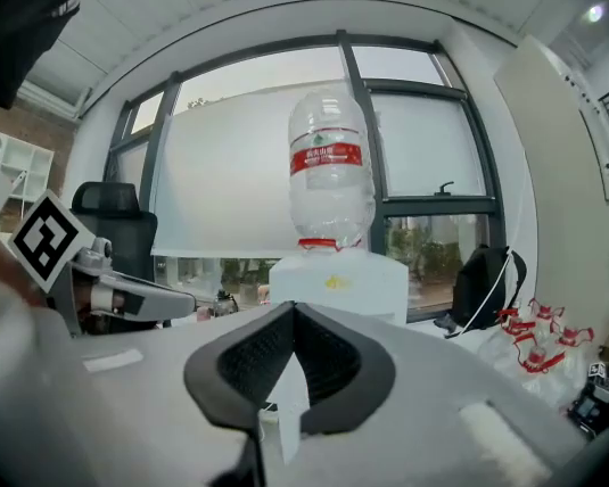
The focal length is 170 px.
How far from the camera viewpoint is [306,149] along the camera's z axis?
15.06 inches

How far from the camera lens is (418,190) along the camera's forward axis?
86.0cm

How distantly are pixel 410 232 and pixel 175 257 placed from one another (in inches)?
64.49

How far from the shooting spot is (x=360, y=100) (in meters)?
0.798

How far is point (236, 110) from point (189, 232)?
3.097 ft

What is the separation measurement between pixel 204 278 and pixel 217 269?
14.5 cm

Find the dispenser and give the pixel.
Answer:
(339,281)

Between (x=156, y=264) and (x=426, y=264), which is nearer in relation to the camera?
(x=426, y=264)

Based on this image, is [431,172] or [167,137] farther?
[167,137]

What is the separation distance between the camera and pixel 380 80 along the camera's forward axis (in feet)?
2.535

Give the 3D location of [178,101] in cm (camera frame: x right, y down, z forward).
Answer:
(-118.3, -129.7, 104.8)

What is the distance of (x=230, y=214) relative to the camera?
101.5 cm

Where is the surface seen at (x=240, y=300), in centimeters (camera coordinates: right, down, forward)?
(-42.1, 39.2, 109.7)

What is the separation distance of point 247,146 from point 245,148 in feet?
0.070

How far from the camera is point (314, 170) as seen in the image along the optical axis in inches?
14.94

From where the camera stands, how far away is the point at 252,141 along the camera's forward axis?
3.165 ft

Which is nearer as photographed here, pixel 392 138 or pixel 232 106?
pixel 392 138

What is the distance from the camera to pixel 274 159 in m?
0.956
